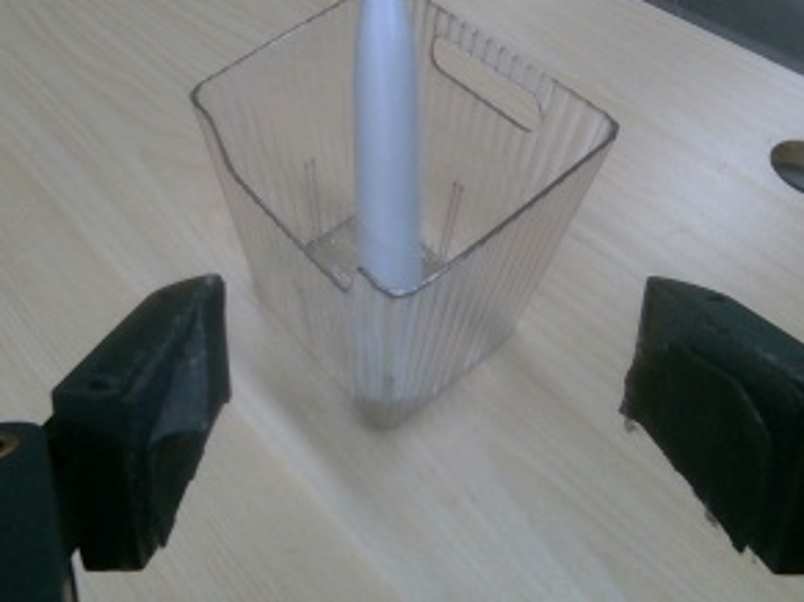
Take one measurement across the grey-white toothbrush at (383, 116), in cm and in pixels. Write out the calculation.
True span ≈ 2.3 cm
Opposite edges: (356, 117), (419, 116)
Span in pixels = √((419 - 356)² + (117 - 116)²) = 63 px
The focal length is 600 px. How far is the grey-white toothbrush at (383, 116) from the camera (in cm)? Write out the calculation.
Depth = focal length · true span / span in pixels = 600 · 2.3 / 63 = 21.9 cm
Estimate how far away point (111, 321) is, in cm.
26.7
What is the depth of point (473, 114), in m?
0.223
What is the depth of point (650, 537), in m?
0.221
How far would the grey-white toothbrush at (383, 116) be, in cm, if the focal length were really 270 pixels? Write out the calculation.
Depth = focal length · true span / span in pixels = 270 · 2.3 / 63 = 9.9 cm
